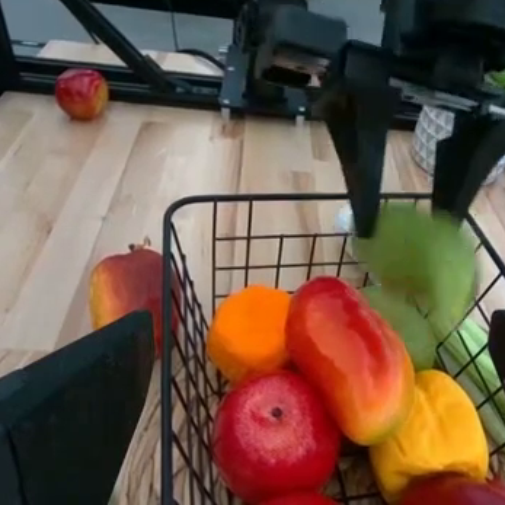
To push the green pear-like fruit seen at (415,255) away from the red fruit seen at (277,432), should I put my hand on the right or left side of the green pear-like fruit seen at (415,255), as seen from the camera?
left
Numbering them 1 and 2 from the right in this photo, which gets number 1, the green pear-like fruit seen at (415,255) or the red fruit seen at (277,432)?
the green pear-like fruit
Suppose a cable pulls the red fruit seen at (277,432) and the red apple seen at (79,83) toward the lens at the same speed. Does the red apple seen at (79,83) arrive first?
no
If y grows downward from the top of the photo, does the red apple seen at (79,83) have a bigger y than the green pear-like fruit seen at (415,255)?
no
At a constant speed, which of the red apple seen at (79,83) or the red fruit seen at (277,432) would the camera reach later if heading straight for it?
the red apple
